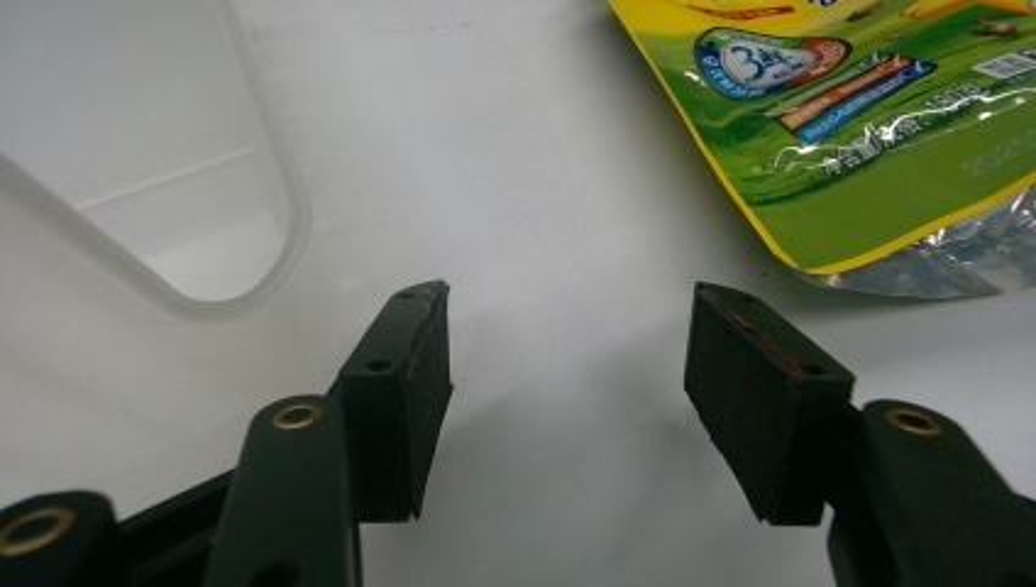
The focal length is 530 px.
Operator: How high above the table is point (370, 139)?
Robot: around 0 mm
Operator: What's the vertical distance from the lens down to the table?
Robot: around 109 mm
